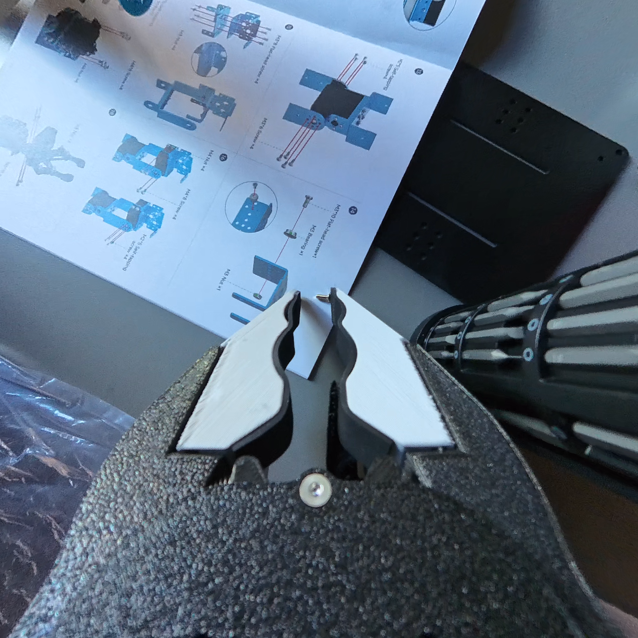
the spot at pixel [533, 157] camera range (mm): 158
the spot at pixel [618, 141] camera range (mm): 157
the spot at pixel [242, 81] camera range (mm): 172
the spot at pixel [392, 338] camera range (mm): 97
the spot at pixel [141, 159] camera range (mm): 172
